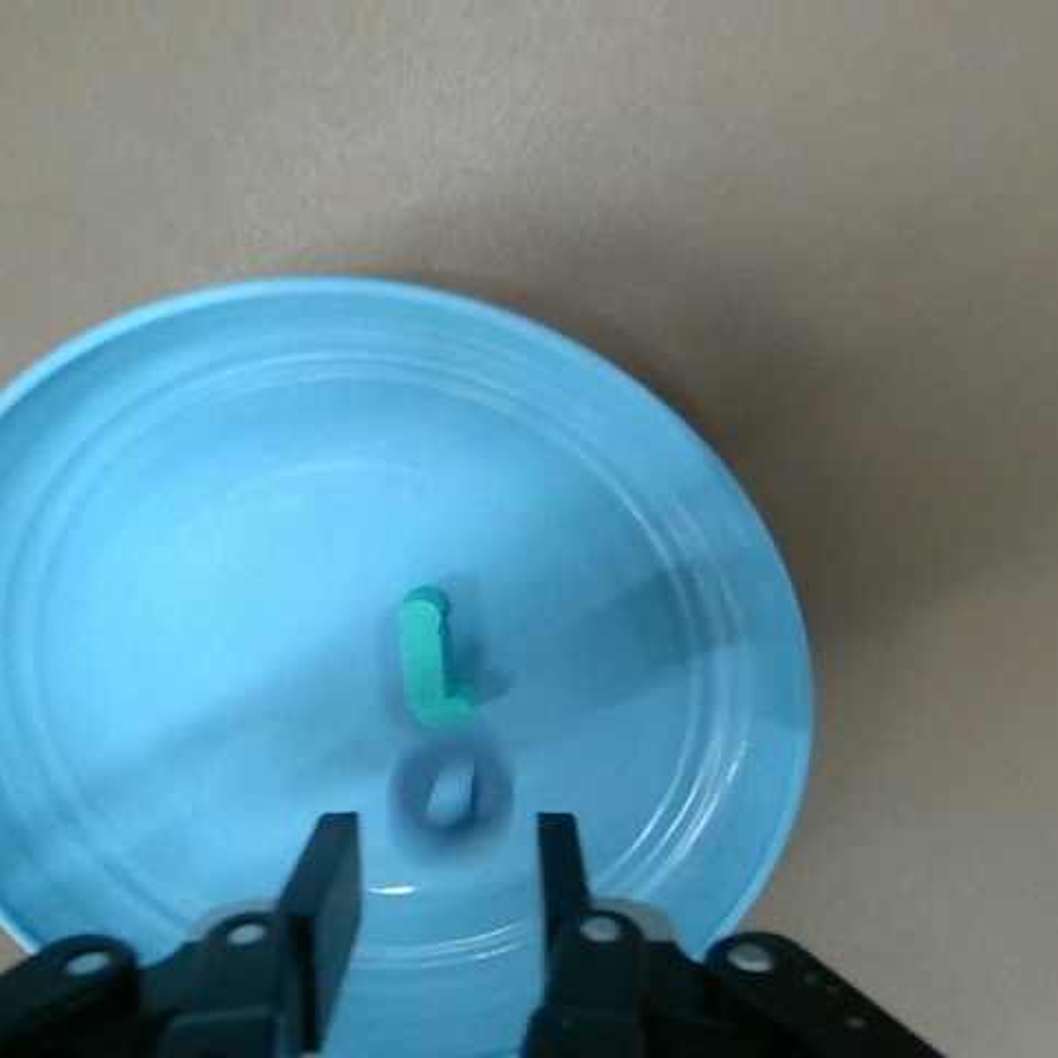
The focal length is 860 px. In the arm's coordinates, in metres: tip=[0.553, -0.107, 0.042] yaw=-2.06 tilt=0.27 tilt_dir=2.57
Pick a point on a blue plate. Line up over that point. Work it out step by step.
Blue plate: pixel (73, 552)
Spot straight below the gripper: (458, 734)
Offset right in the picture ≈ -0.083 m
Offset up in the picture ≈ 0.049 m
Picture right, in the arm's axes = (cos(yaw), sin(yaw)) = (cos(-2.06), sin(-2.06)) = (-0.470, -0.883)
Picture up, in the arm's axes = (-sin(yaw), cos(yaw)) = (0.883, -0.470)
Move = offset right × picture right + offset up × picture up = -0.083 × (-0.470, -0.883) + 0.049 × (0.883, -0.470) = (0.082, 0.050) m
Target = tip + move = (0.553, -0.107) + (0.082, 0.050) = (0.635, -0.057) m
Distance to move = √(0.082² + 0.050²) = 0.096 m
Already lined up (within 0.02 m)? 0.096 ≥ 0.02, so no
